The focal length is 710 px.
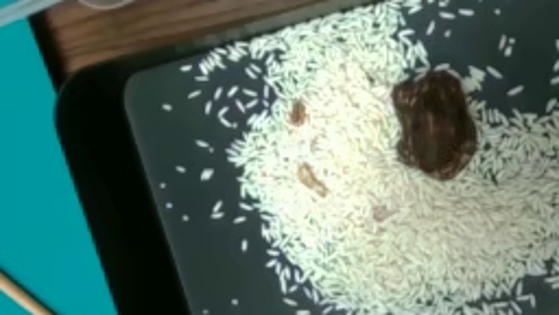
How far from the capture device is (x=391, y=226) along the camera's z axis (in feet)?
1.03

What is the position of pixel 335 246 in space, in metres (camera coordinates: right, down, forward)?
(0.026, 0.039, 0.327)

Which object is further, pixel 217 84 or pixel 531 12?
pixel 217 84

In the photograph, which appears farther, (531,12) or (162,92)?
(162,92)

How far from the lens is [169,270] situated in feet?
1.17

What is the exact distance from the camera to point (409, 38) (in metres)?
0.29

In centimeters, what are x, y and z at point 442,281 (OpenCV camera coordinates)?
(7.1, 5.3, 31.6)

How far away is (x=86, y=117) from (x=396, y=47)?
0.470 feet

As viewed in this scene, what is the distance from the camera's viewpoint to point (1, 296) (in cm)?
39.7

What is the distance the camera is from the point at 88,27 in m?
0.34

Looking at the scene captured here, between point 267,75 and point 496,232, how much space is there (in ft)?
0.39

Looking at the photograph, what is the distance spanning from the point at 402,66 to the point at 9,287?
0.24 metres

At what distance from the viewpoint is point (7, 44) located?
351 millimetres

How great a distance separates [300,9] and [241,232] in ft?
0.36

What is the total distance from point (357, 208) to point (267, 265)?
2.12 inches

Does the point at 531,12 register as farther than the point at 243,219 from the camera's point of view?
No

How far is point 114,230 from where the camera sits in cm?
33.8

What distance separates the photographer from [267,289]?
34.5 centimetres

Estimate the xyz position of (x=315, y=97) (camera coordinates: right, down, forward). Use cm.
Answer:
(1.6, -2.7, 30.8)

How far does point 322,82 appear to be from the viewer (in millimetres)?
305

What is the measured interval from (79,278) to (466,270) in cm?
19.6
